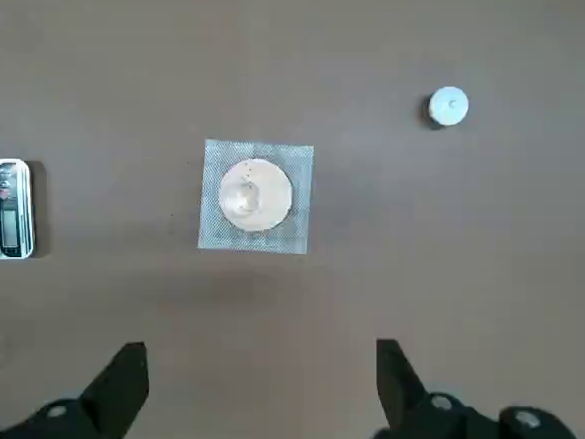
**Question:** Where is the round beige disc relative to my fingertips, in my own frame in inches? Return JSON. Use signs: + is right and down and forward.
**Answer:** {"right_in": -1.1, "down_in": -1.4, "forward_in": 11.4}

